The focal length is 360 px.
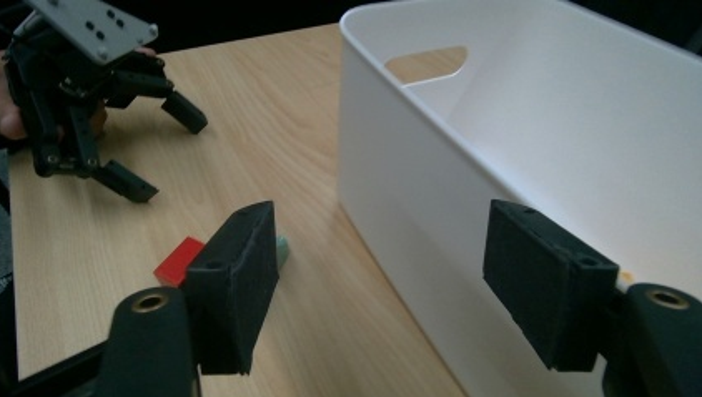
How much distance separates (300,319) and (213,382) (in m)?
0.061

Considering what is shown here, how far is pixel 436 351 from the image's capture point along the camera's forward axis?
230 millimetres

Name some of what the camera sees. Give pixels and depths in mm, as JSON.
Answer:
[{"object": "red block", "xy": [177, 259], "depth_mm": 223}, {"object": "bin wall", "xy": [431, 218], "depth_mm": 171}]

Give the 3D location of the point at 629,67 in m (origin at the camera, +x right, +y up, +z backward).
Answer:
(0.179, 0.085, -0.232)

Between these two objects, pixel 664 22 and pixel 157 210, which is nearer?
pixel 157 210

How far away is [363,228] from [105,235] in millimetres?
191

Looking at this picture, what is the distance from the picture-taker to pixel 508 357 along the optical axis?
0.510 feet

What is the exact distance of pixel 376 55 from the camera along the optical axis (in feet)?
0.804

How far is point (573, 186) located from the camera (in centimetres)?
28.8

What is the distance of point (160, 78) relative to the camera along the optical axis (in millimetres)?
320

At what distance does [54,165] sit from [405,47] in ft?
0.819

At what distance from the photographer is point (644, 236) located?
0.251 meters

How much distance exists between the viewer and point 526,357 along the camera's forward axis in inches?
5.38

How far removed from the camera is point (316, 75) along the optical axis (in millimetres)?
443

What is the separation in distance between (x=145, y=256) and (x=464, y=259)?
0.221m

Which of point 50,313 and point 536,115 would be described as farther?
point 536,115

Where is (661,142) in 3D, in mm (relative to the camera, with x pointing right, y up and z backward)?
(197, 36, -228)

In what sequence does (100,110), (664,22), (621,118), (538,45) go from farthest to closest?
(664,22) > (100,110) > (538,45) > (621,118)
